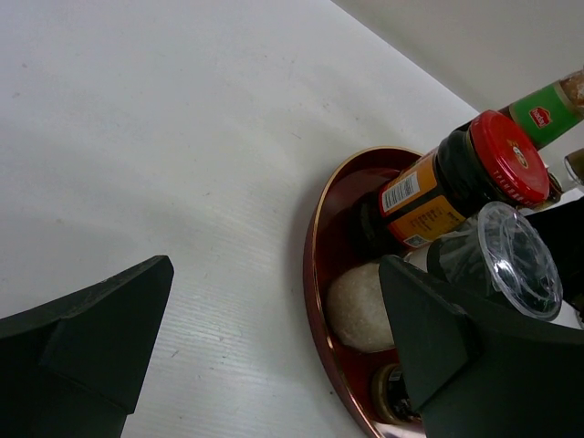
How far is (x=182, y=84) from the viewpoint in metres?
0.28

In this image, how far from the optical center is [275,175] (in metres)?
0.30

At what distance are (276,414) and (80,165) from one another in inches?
7.68

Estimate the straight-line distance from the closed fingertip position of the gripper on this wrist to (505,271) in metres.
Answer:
0.11

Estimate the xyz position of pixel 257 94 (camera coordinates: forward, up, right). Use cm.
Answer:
(32.5, 11.9, -2.5)

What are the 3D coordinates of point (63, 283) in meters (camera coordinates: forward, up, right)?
(0.188, -0.032, -0.119)

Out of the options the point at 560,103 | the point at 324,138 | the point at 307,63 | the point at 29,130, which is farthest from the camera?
the point at 307,63

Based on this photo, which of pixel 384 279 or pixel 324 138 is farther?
pixel 324 138

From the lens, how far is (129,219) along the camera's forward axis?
22.0cm

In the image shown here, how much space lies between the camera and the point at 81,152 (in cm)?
22.1

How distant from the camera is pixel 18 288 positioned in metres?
0.18

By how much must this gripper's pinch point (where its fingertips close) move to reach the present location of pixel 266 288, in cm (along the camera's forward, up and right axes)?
(10.0, -2.9, -0.8)

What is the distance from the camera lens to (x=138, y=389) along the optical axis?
11.8 cm

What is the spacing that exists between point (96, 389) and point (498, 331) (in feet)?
0.32

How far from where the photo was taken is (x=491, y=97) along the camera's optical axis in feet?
1.94

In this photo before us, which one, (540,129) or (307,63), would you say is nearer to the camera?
(540,129)

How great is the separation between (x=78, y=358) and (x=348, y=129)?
34.0cm

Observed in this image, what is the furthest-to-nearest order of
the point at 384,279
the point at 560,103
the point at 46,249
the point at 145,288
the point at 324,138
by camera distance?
1. the point at 324,138
2. the point at 560,103
3. the point at 46,249
4. the point at 384,279
5. the point at 145,288

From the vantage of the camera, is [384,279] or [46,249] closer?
[384,279]

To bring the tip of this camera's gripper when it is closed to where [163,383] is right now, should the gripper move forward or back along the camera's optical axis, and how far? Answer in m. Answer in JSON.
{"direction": "forward", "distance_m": 0.044}

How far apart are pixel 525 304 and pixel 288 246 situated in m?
0.16

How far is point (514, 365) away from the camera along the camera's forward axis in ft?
0.20

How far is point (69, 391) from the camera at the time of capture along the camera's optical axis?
81 millimetres

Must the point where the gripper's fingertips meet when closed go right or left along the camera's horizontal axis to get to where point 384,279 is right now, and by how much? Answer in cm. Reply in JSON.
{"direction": "right", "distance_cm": 4.5}

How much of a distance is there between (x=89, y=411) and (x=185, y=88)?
9.93 inches

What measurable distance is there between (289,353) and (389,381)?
3.00 inches

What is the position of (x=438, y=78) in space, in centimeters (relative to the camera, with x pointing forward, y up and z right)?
(57.0, 23.4, 24.7)
